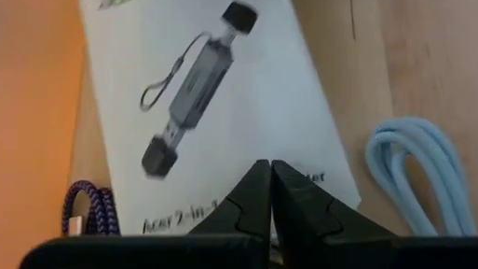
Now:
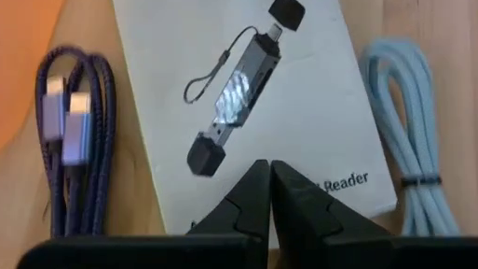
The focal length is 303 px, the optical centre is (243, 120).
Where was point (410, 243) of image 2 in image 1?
on the gripper
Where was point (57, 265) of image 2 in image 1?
on the gripper
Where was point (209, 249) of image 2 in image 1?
on the gripper
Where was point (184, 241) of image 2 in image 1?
on the gripper
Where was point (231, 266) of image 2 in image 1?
on the gripper
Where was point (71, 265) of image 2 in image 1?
on the gripper
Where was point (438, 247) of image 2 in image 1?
on the gripper
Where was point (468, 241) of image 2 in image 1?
on the gripper
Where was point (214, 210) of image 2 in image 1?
on the gripper
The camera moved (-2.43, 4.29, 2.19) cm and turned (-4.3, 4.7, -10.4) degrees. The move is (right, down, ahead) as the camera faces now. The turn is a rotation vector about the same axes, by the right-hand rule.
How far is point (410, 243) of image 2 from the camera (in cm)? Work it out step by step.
In image 1: it moves with the camera, so can't triangulate
Estimated depth ≈ 3.5 cm
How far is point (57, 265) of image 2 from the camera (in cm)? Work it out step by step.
In image 1: it moves with the camera, so can't triangulate
Estimated depth ≈ 3.5 cm
